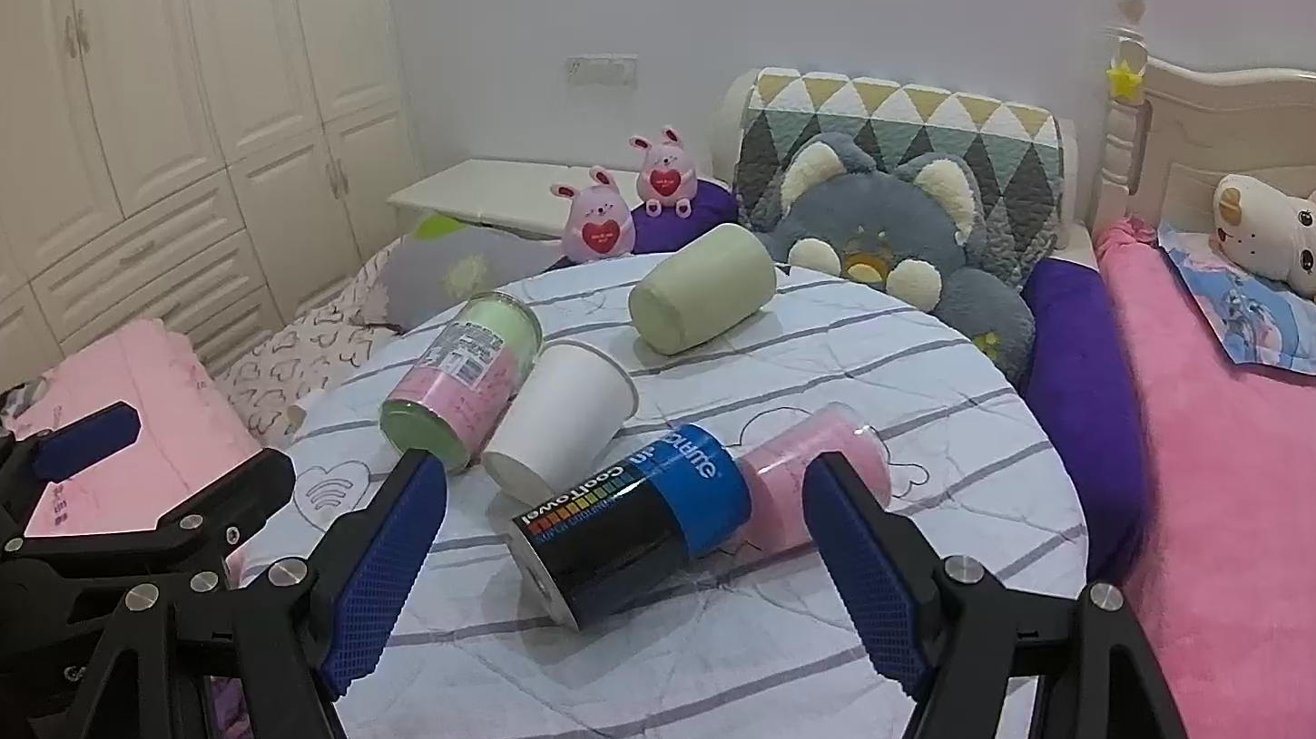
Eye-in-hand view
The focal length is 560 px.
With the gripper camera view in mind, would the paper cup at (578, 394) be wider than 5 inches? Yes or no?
no
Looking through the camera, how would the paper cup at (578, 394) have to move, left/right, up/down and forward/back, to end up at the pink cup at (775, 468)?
4.0 inches to the right, 1.1 inches down, 2.5 inches back
